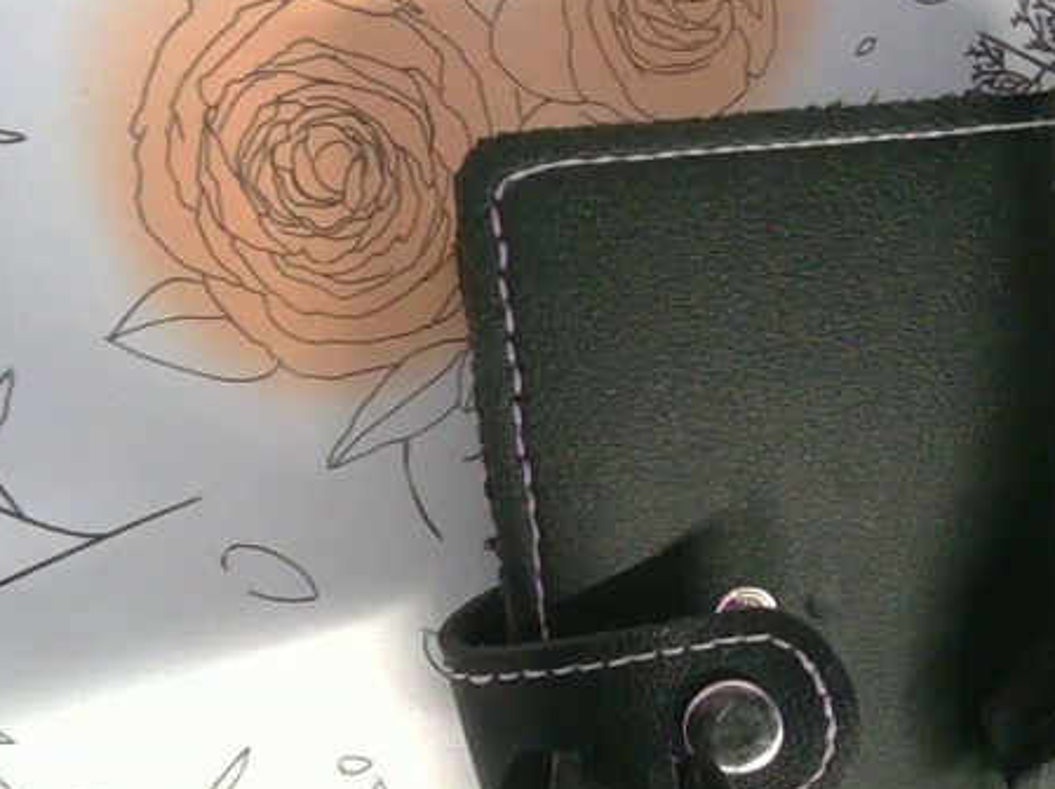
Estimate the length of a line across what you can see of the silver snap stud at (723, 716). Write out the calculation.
Physical span ~ 1.0 cm
Edge pixels: (694, 696), (776, 754)
Apparent span = sqrt((776 - 694)**2 + (754 - 696)**2) = 100 px
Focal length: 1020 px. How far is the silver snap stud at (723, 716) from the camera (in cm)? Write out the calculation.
Depth = focal length * physical span / apparent span = 1020 * 1.0 / 100 = 10.2 cm
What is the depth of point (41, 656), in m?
0.103
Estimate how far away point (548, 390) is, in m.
0.097
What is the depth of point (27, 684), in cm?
10.3
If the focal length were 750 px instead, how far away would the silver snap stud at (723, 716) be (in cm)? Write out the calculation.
Depth = focal length * physical span / apparent span = 750 * 1.0 / 100 = 7.5 cm
